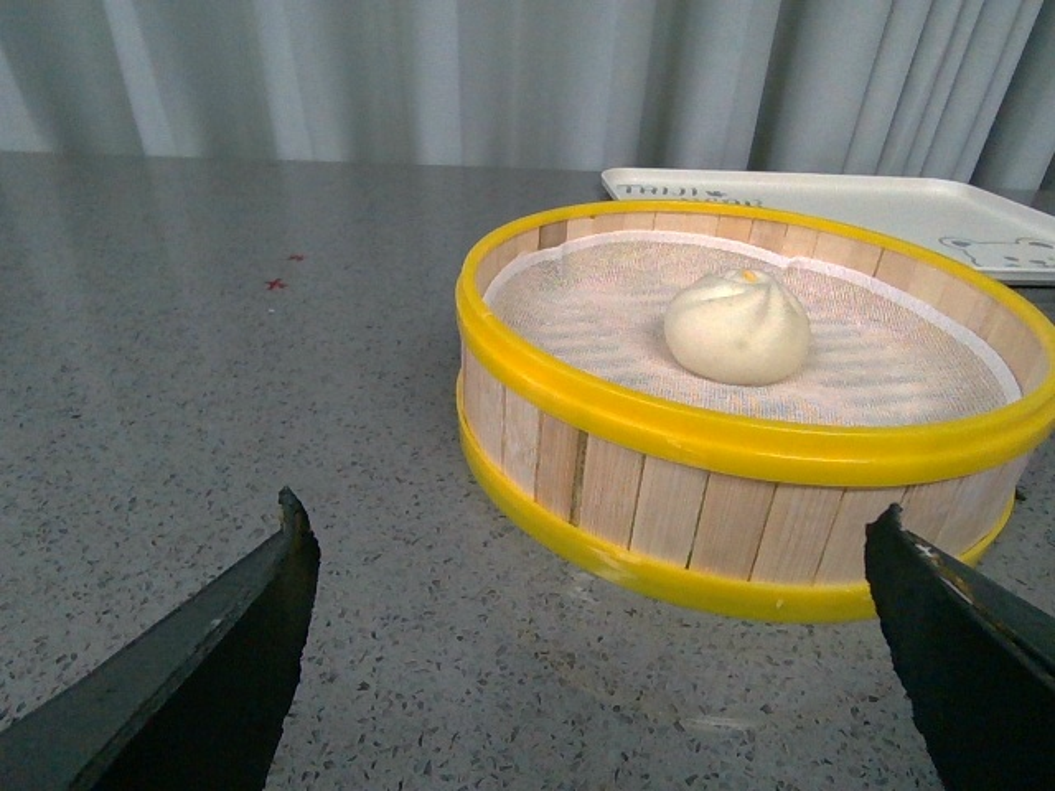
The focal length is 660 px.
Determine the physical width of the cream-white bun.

2.2 inches

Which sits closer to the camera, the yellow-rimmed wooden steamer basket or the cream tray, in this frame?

the yellow-rimmed wooden steamer basket

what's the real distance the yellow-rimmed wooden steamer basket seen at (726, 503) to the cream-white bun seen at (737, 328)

3.8 inches

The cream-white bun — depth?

9.9 inches

